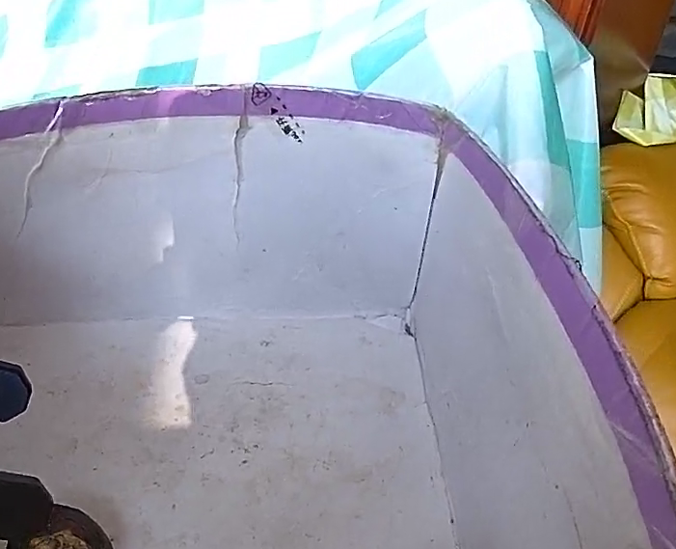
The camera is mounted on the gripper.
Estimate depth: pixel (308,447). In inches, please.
I'd estimate 9.5 inches.

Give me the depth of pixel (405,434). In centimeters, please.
Pixel (405,434) sits about 24.9 centimeters away.

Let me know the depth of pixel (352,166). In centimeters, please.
It's roughly 25.9 centimeters from the lens.

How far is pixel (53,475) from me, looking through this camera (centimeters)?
Estimated at 21.8 centimeters.

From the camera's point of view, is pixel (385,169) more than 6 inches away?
yes

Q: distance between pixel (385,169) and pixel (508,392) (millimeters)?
Just about 117 millimeters.

